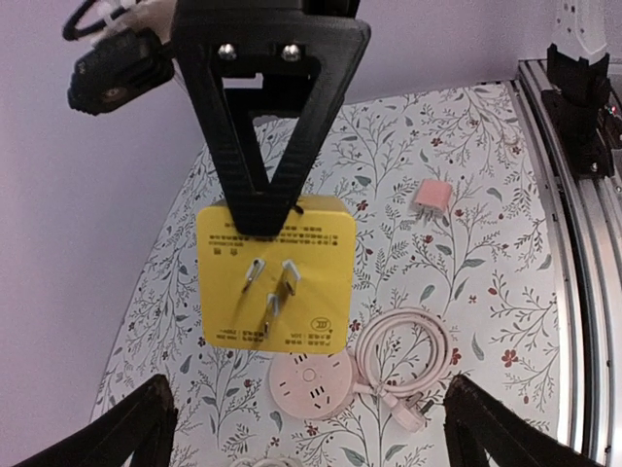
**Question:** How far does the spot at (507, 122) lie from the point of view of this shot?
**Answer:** 17.7 inches.

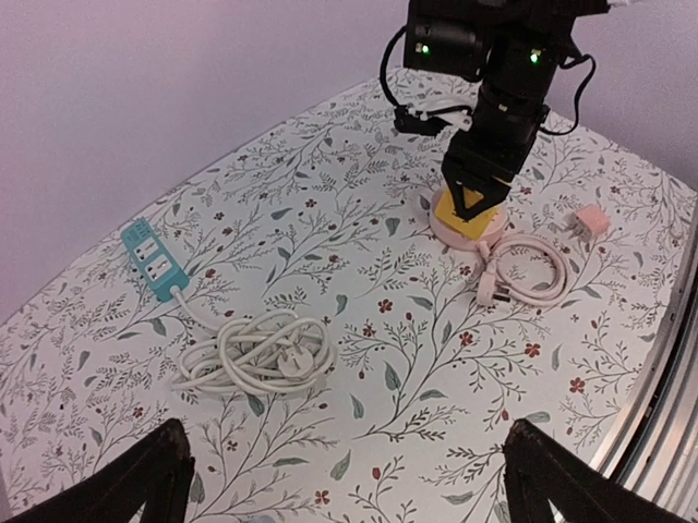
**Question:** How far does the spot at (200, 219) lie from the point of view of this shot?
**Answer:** 21.3 inches.

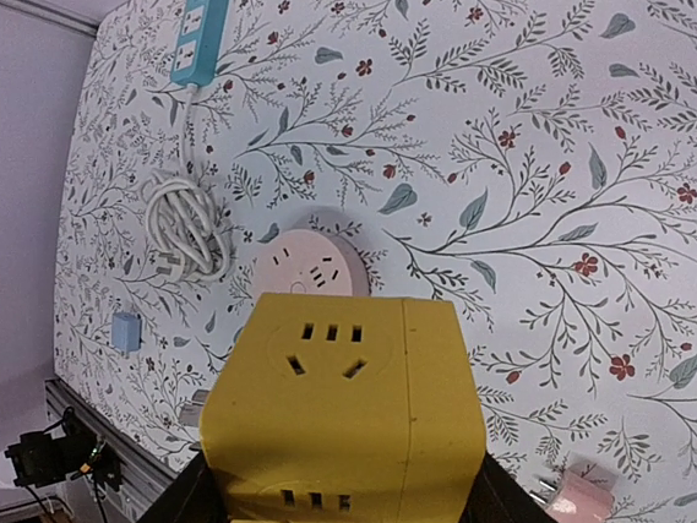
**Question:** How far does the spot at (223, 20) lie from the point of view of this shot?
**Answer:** 17.0 inches.

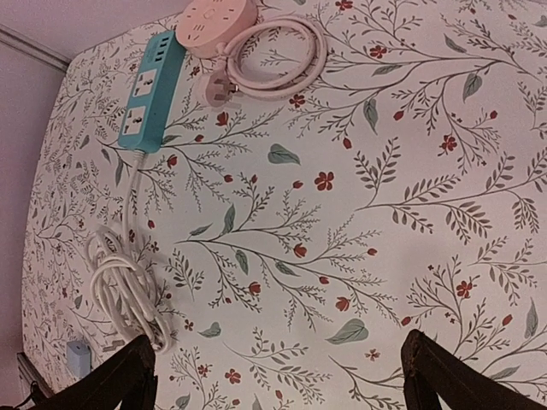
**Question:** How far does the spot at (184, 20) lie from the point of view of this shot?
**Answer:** 11.9 inches.

